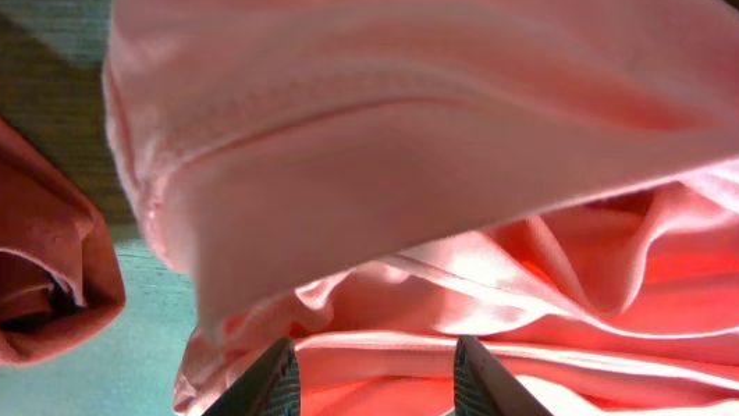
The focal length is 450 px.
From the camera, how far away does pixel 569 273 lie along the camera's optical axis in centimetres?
9.4

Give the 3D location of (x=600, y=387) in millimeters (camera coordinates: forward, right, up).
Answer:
(136, 71, -55)

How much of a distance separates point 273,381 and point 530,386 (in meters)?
0.097

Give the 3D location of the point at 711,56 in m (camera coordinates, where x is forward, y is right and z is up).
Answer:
(0.069, 0.054, 0.024)

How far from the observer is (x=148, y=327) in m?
0.185

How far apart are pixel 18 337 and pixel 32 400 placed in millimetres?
195

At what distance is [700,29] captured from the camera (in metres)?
0.068

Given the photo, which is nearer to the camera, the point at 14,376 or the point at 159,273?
the point at 159,273

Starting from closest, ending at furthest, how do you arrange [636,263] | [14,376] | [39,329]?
[636,263], [39,329], [14,376]

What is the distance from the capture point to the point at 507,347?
131 mm

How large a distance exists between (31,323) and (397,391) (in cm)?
10.8

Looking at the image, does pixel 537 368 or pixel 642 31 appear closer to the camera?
pixel 642 31

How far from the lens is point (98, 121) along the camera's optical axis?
113mm

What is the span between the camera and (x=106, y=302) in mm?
135

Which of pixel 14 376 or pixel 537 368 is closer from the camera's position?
pixel 537 368

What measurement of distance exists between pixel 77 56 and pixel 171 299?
0.316 ft

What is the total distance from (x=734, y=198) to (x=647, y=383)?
0.074 metres

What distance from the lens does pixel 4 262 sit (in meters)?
0.115

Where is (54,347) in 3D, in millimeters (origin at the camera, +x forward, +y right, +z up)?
(121, -83, -37)

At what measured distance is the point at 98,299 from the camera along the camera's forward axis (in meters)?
0.133

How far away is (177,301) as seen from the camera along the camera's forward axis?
16.8cm

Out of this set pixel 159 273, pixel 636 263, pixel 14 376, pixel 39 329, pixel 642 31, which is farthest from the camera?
pixel 14 376

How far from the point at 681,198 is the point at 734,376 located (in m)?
0.070
